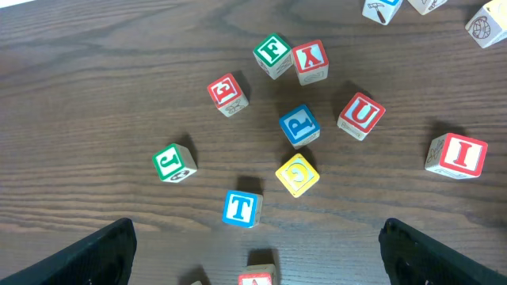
Input: In the photo, is the pale block at (456, 153) right or left of the blue-edged cube at (243, 203)?
Output: right
Input: To bring the pale block at (456, 153) to the yellow cube at (298, 175), is the motion to the right or to the left in the image?
Output: left
Input: Based on the image, is the yellow cube at (298, 175) less than 10 millimetres across? Write 1 for yes and 0 for no.
Output: 0
